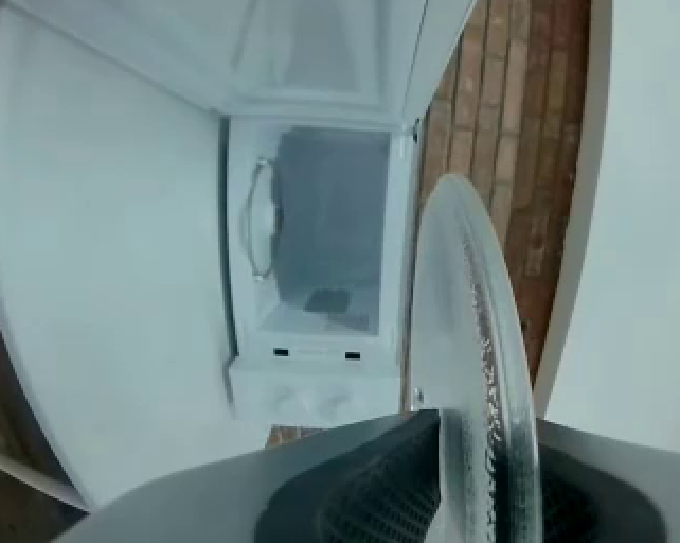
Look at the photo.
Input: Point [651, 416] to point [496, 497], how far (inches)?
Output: 47.9
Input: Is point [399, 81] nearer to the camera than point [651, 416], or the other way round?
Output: point [399, 81]
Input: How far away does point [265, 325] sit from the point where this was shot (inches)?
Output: 19.1
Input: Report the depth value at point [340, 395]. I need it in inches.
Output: 17.9
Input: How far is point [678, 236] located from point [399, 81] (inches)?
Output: 33.3
